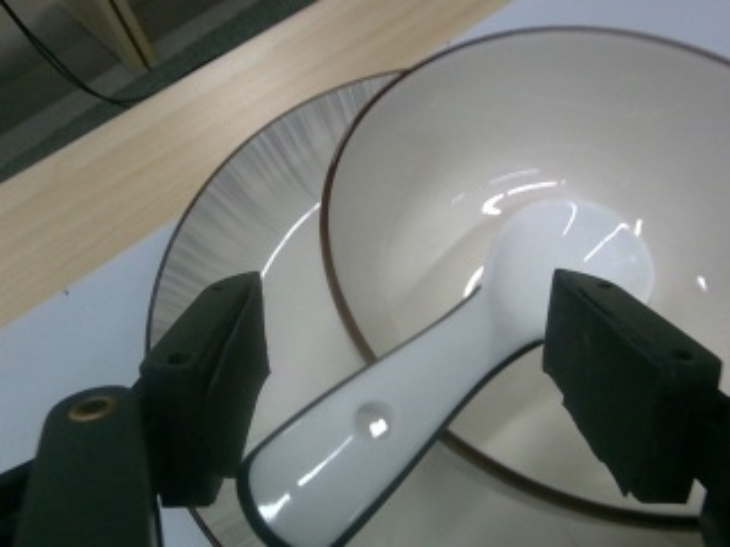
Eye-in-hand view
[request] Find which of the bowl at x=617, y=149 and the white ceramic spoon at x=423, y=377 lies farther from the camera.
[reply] the bowl
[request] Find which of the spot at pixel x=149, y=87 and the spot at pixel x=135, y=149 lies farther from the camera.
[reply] the spot at pixel x=149, y=87
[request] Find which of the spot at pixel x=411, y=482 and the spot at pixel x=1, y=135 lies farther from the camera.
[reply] the spot at pixel x=1, y=135
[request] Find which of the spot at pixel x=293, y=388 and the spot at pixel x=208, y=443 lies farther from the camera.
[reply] the spot at pixel x=293, y=388
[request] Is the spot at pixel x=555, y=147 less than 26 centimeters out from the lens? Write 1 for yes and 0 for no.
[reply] 1
